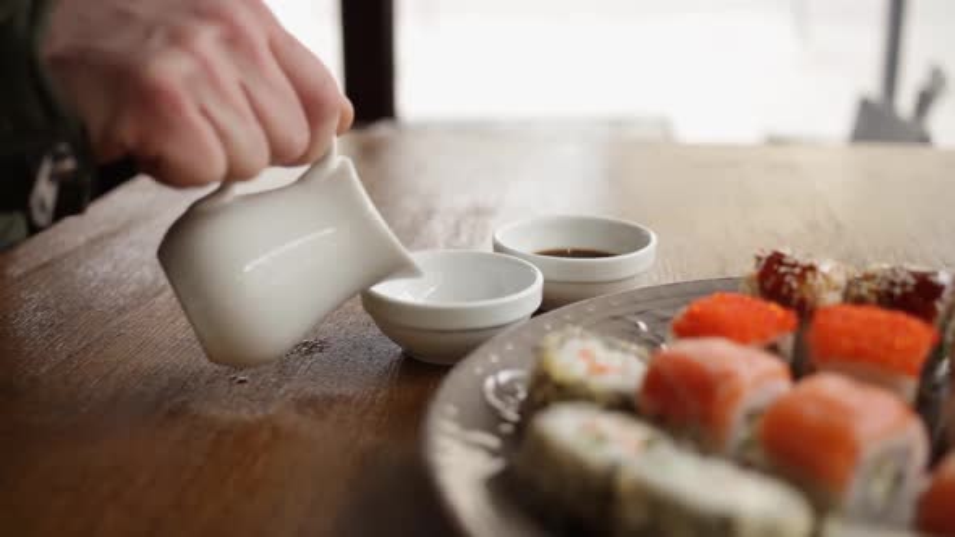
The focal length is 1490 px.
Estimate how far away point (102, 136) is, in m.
0.511
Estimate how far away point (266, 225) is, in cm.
53.8
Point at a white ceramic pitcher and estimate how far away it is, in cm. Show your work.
Location: (275, 259)
Opposite edges: (182, 304), (376, 214)
Apparent span = √((376 − 182)² + (304 − 214)²) = 214 px
Actual span ≈ 7.7 cm
Depth = focal length × actual span / apparent span = 1490 × 7.7 / 214 = 53.6 cm
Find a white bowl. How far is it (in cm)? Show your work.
Location: (454, 303)
Opposite edges: (374, 321), (543, 282)
Apparent span = √((543 − 374)² + (321 − 282)²) = 173 px
Actual span ≈ 6.5 cm
Depth = focal length × actual span / apparent span = 1490 × 6.5 / 173 = 56.0 cm
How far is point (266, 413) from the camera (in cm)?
52.9
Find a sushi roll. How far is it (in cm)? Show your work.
Location: (847, 447)
Opposite edges: (769, 406), (918, 486)
Apparent span = √((918 − 769)² + (486 − 406)²) = 169 px
Actual span ≈ 5.0 cm
Depth = focal length × actual span / apparent span = 1490 × 5.0 / 169 = 44.1 cm
